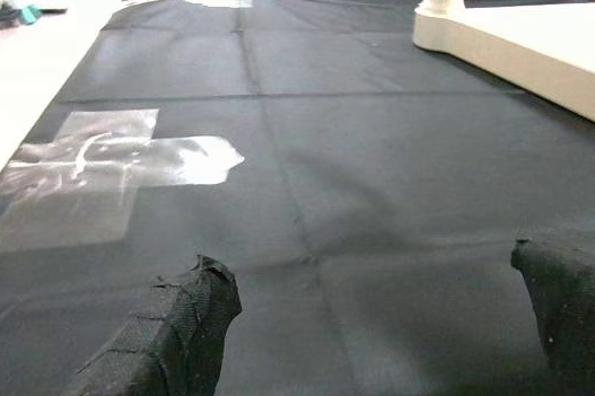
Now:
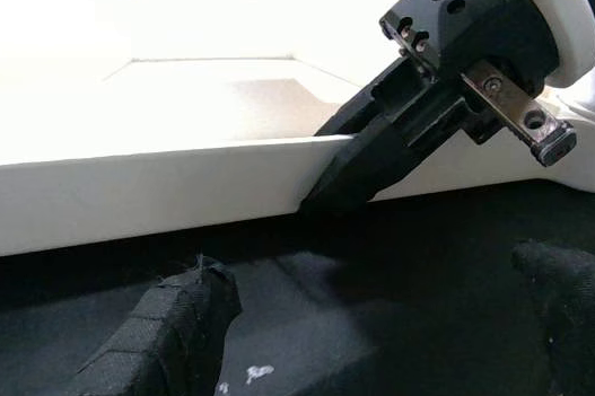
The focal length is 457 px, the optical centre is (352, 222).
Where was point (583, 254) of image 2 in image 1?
on the gripper
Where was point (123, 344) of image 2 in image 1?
on the gripper
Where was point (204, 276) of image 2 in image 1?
on the gripper
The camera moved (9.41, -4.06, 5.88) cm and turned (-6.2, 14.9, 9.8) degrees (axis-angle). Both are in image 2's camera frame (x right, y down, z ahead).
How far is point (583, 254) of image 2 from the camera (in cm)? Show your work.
Same point in image 1: it moves with the camera, so can't triangulate
Depth ≈ 9.0 cm
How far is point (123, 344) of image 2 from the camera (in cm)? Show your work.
Same point in image 1: it moves with the camera, so can't triangulate
Depth ≈ 6.9 cm
